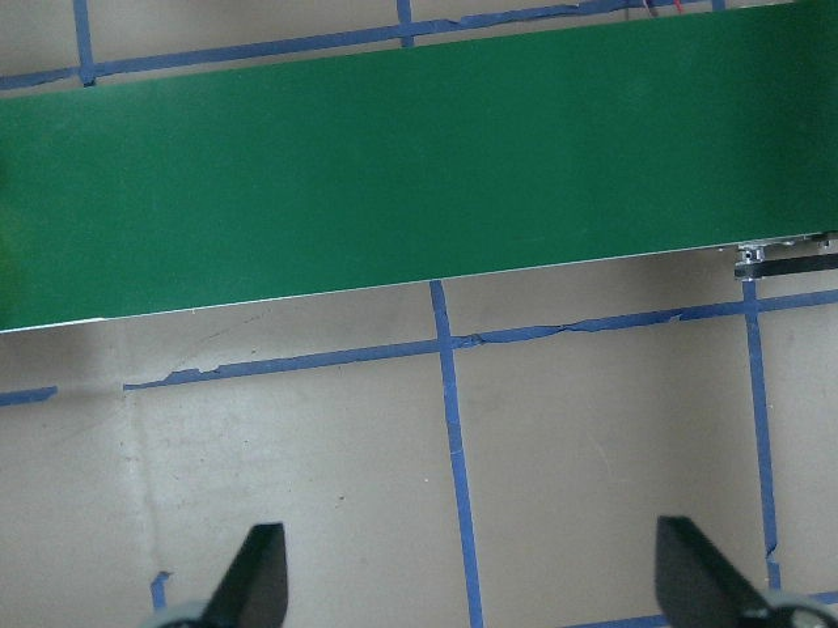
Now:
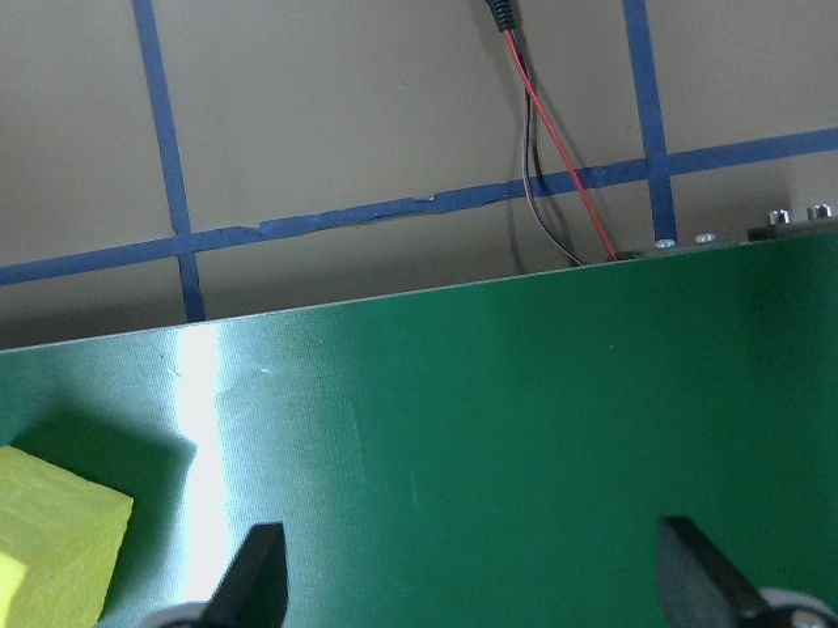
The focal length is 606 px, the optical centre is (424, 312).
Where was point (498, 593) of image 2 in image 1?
[643, 213]
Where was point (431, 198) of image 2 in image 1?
[577, 5]
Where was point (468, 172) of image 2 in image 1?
out of view
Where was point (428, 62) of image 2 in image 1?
out of view
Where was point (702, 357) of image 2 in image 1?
[762, 70]
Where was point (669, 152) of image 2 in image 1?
out of view
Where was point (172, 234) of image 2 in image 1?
[397, 22]
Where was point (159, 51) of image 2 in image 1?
out of view
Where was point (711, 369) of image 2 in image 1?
[767, 77]
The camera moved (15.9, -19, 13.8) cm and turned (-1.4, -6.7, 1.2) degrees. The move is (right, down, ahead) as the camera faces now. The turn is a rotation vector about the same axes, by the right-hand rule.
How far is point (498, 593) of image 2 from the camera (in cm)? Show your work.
Match in image 1: (643, 213)
Lens distortion: small
Corrected for the turn = (643, 213) rotated by (1.4, 6.7, -1.2) degrees = (726, 187)
Disparity in y = 187 - 593 = -406 px
Pixels from centre = 187 - 312 = -125 px
Depth = (focal length * move down - pixels from centre * move ahead) / disparity = (606 * (-19) - (-125) * 13.8) / (-406) = (-11514 - (-1725)) / (-406) = -9789 / (-406) = 24.1 cm
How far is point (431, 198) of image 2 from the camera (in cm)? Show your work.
Match in image 1: (577, 5)
Lens distortion: small
Corrected for the turn = (577, 5) rotated by (1.4, 6.7, -1.2) degrees = (651, -30)
Disparity in y = -30 - 198 = -228 px
Pixels from centre = -30 - 312 = -342 px
Depth = (focal length * move down - pixels from centre * move ahead) / disparity = (606 * (-19) - (-342) * 13.8) / (-228) = (-11514 - (-4719.6)) / (-228) = -6794.4 / (-228) = 29.8 cm
